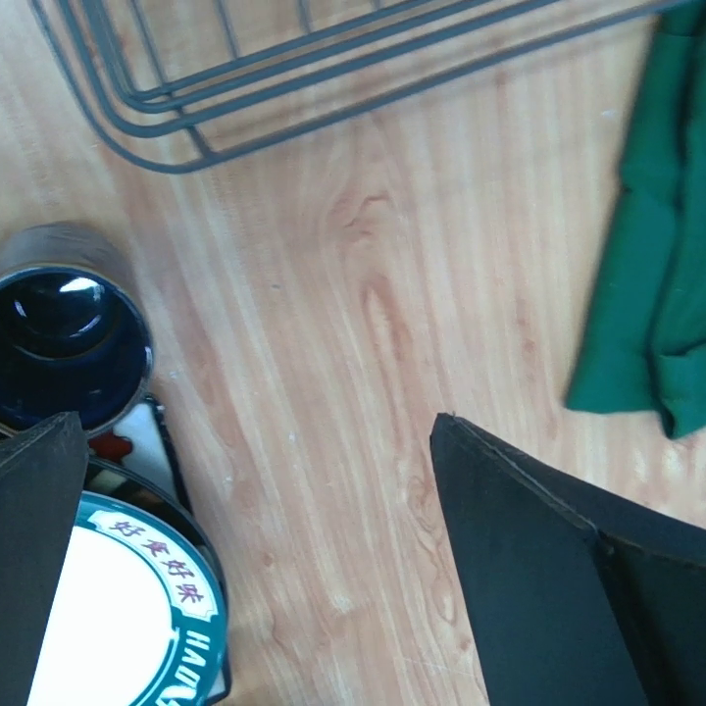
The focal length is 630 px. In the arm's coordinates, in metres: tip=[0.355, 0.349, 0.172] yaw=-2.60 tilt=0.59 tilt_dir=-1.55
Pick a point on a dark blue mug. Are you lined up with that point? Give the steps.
Dark blue mug: pixel (51, 334)
Spot straight below the gripper: (156, 272)
Error right in the picture ~ -0.048 m
Error up in the picture ~ -0.016 m
Picture right, in the arm's axes = (cos(yaw), sin(yaw)) = (cos(-2.60), sin(-2.60)) = (-0.857, -0.516)
Picture up, in the arm's axes = (-sin(yaw), cos(yaw)) = (0.516, -0.857)
Move = error right * picture right + error up * picture up = -0.048 * (-0.857, -0.516) + (-0.016) * (0.516, -0.857) = (0.033, 0.038) m
Target = tip + move = (0.355, 0.349) + (0.033, 0.038) = (0.388, 0.387) m
Distance to move = sqrt(0.033**2 + 0.038**2) = 0.050 m
Lined up (within 0.02 m)? 0.050 >= 0.02, so no
